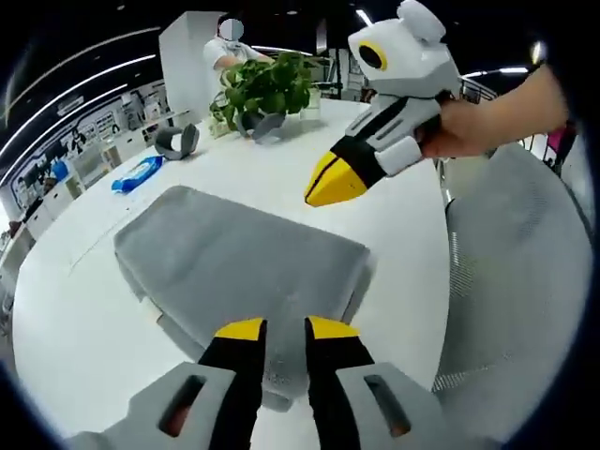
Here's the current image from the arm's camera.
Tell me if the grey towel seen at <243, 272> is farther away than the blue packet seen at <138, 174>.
No.
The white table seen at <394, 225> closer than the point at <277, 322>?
No.
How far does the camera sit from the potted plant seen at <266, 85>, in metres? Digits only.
0.491
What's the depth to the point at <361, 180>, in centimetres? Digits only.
13.5
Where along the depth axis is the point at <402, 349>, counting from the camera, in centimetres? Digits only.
13.9
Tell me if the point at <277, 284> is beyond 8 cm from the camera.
Yes.
